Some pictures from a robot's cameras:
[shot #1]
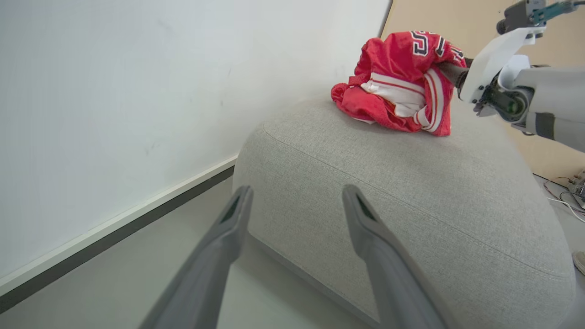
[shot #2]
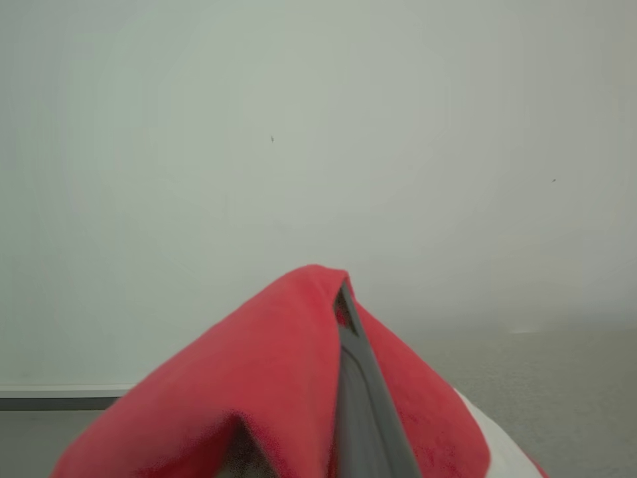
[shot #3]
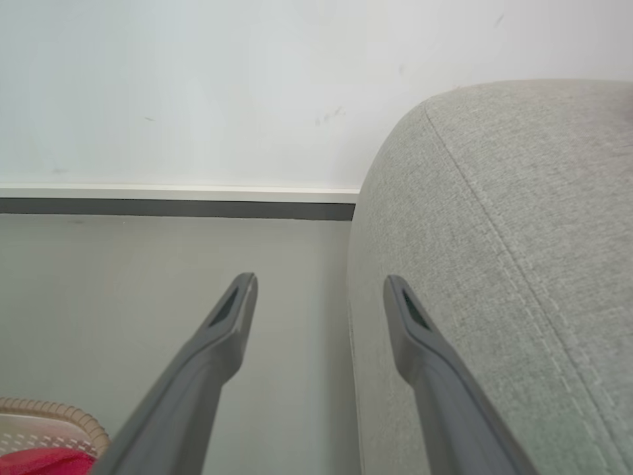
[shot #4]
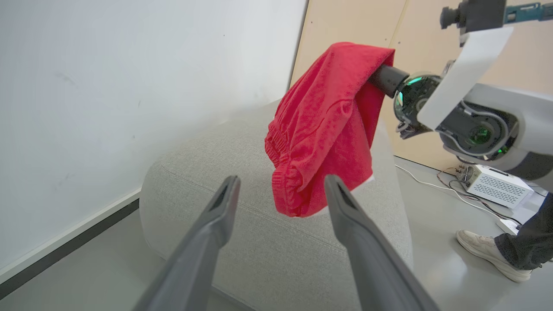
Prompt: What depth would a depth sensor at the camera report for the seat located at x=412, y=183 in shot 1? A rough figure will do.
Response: about 32 cm

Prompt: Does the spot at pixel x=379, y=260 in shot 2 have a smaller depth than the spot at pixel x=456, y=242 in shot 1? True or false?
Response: false

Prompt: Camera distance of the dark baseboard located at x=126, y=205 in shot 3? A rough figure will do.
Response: about 63 cm

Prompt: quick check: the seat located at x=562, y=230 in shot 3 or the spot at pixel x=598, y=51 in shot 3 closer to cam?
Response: the seat located at x=562, y=230 in shot 3

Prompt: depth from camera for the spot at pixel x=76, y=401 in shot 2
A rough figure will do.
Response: about 72 cm

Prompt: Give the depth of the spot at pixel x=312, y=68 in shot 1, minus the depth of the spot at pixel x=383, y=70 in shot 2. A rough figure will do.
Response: 38 cm

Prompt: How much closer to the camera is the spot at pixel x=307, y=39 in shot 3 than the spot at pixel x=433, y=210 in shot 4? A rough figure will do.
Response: 87 cm

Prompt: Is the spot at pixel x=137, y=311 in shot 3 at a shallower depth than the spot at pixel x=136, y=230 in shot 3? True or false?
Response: true

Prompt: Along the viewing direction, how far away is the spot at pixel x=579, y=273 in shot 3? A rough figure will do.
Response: about 12 cm

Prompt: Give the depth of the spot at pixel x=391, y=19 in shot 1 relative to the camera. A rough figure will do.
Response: about 138 cm

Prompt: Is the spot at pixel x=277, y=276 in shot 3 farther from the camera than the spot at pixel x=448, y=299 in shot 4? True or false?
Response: false

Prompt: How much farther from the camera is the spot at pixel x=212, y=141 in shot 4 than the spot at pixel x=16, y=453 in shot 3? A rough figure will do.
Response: 25 cm

